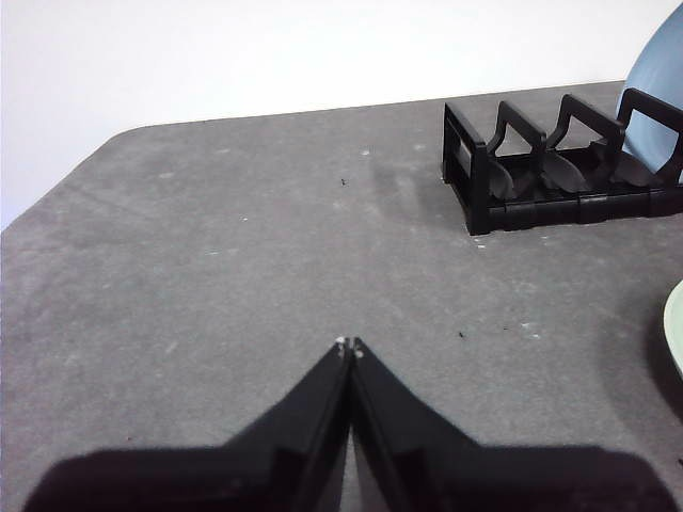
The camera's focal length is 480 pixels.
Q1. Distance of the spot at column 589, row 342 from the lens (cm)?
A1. Around 28.9 centimeters

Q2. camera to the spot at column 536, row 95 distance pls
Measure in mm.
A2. Around 727 millimeters

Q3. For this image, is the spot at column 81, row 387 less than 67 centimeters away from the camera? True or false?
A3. True

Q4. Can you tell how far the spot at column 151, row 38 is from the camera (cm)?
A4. Around 69.6 centimeters

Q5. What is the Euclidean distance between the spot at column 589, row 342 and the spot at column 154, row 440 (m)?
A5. Around 0.253 meters

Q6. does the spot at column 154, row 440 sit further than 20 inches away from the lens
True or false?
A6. False

